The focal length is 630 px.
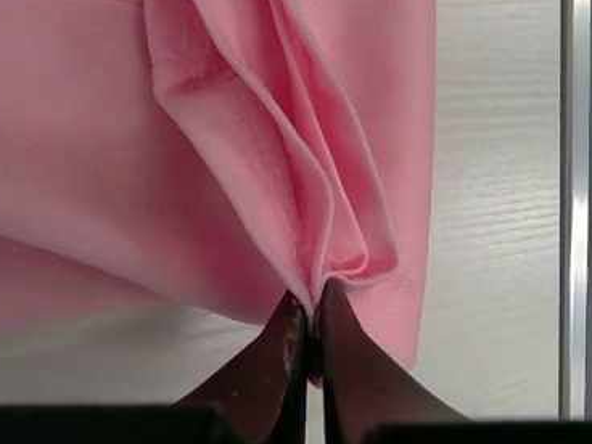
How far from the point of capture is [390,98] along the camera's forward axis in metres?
0.178

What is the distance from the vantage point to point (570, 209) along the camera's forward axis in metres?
0.233

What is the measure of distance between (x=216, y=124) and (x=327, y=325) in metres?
0.063

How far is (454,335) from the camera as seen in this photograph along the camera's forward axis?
217 mm

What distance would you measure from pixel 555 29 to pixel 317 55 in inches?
4.22

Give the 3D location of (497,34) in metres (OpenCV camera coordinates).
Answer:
(0.068, -0.063, 0.208)

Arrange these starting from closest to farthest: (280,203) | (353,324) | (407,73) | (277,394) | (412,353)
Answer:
(277,394)
(353,324)
(280,203)
(407,73)
(412,353)

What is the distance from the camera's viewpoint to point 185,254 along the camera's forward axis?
0.165 metres

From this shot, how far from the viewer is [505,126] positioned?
21.5 centimetres

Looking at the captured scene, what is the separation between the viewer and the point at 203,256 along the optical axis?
0.167m

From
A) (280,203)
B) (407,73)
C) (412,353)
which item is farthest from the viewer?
(412,353)

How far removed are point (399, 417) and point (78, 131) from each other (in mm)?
111

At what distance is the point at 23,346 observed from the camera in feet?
0.520

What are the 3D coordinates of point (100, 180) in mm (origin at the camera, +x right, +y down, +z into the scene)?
(-48, -10, 156)

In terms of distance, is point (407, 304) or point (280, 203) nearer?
point (280, 203)

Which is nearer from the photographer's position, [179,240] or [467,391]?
[179,240]

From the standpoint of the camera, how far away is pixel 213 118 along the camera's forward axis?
0.507ft

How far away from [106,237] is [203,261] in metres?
0.025

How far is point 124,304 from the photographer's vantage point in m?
0.167

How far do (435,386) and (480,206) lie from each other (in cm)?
6.4

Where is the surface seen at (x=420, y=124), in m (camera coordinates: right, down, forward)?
(0.037, -0.029, 0.186)

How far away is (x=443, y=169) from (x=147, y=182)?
0.320ft

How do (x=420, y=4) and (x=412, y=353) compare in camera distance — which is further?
(x=412, y=353)
